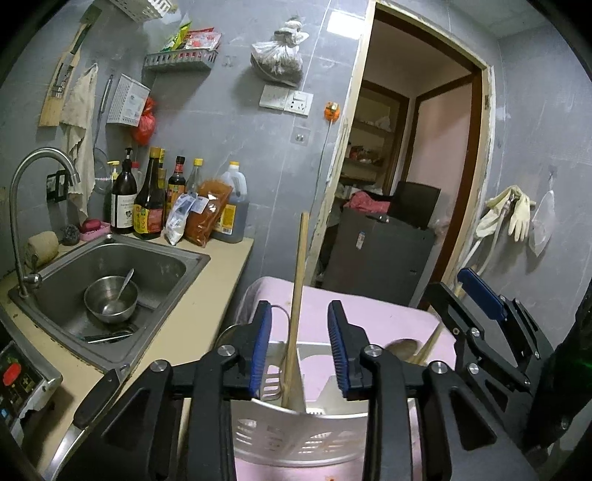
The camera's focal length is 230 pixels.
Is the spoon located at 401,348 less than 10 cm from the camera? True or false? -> false
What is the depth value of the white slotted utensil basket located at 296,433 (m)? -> 0.123 m
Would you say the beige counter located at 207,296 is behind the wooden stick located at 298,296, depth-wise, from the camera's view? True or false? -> true
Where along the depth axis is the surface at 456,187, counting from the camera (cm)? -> 111.2 cm
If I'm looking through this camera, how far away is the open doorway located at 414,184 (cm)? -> 145.1 cm
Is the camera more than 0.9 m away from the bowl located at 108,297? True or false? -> false
